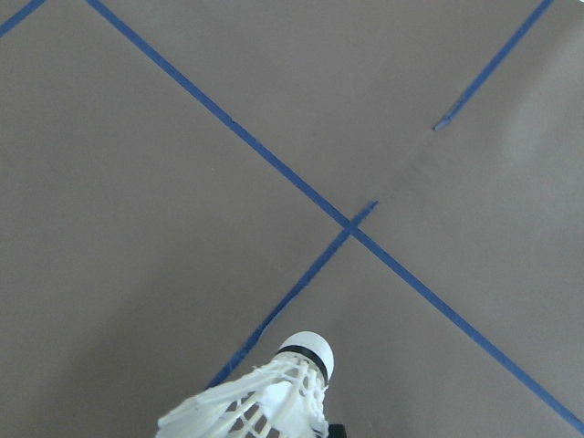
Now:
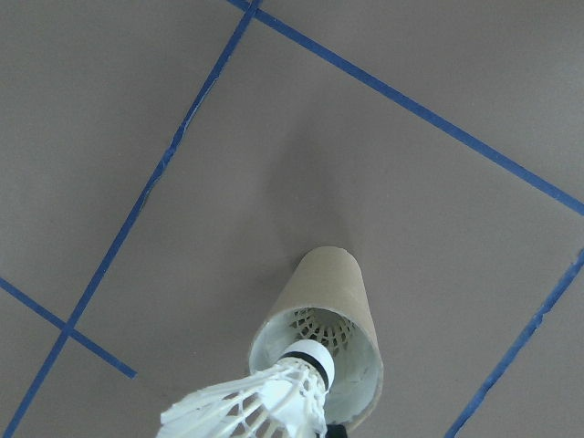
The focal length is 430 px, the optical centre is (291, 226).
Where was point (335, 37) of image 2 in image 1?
[428, 274]
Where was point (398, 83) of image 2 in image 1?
[480, 328]
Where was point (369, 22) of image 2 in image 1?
[459, 267]
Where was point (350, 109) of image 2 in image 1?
[436, 346]
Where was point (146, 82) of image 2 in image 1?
[233, 279]
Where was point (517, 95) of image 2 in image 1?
[578, 358]
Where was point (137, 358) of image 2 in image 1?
out of view
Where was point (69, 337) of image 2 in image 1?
out of view
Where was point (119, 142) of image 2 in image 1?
[187, 338]
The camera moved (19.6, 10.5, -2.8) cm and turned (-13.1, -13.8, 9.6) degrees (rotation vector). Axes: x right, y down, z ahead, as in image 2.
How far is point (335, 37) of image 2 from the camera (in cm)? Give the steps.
Same point in image 1: (428, 274)
Lens distortion: small
Corrected for the turn = (428, 274) rotated by (13.1, 13.8, -9.6) degrees = (554, 139)
Parallax in x = 554 − 335 = 219 px
Pixels from centre = 554 − 291 = 263 px
Depth = (focal length × move right − pixels from centre × move ahead) ÷ parallax = (430 × 19.6 − 263 × (-2.8)) ÷ 219 = (8428 − (-736.4)) ÷ 219 = 9164.4 ÷ 219 = 41.8 cm
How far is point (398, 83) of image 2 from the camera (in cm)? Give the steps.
Same point in image 1: (480, 328)
Lens distortion: small
Corrected for the turn = (480, 328) rotated by (13.1, 13.8, -9.6) degrees = (624, 189)
Parallax in x = 624 − 398 = 226 px
Pixels from centre = 624 − 291 = 333 px
Depth = (focal length × move right − pixels from centre × move ahead) ÷ parallax = (430 × 19.6 − 333 × (-2.8)) ÷ 226 = (8428 − (-932.4)) ÷ 226 = 9360.4 ÷ 226 = 41.4 cm
